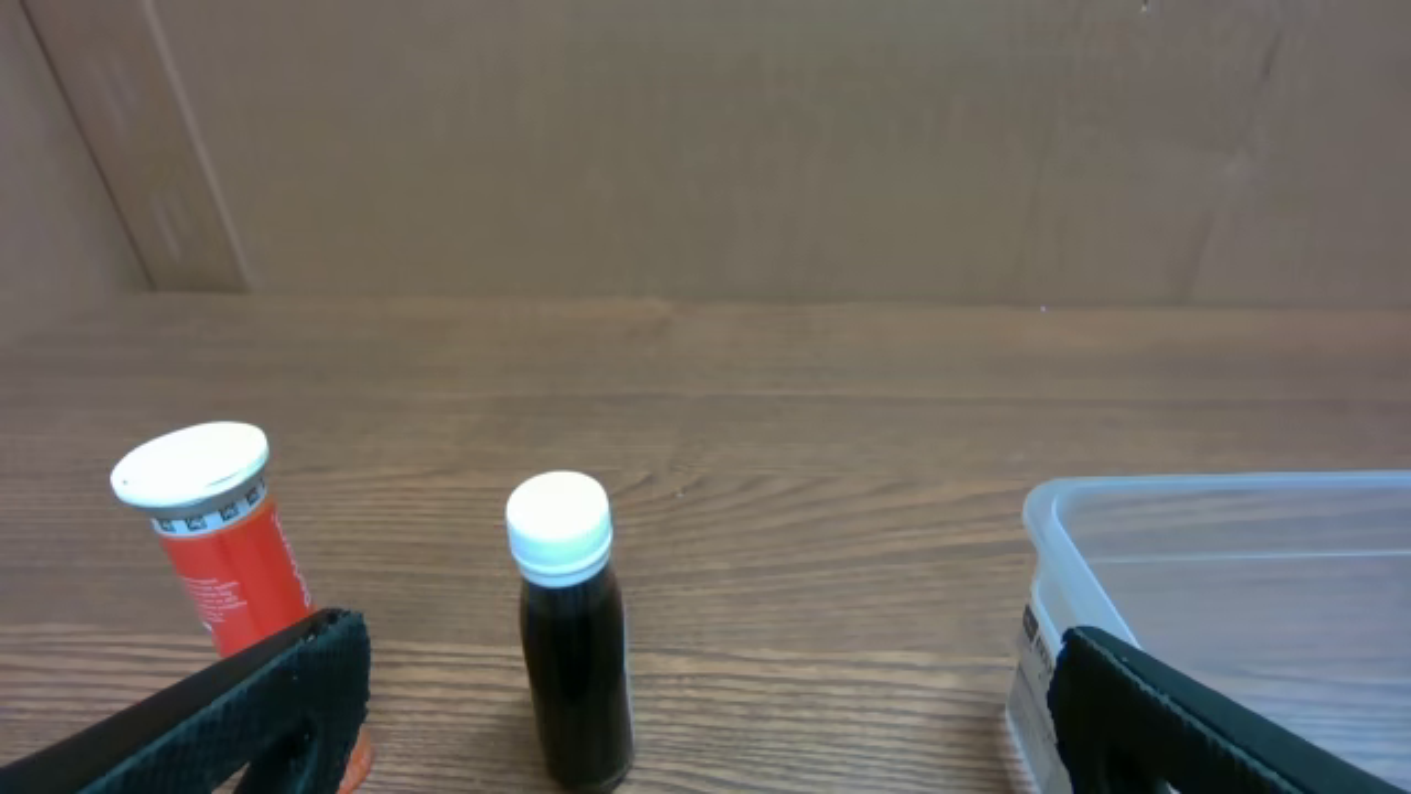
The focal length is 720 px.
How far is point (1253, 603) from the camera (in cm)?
32.0
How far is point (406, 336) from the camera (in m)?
0.554
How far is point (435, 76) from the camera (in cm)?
53.1
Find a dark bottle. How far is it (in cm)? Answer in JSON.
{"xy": [556, 514], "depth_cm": 20.3}
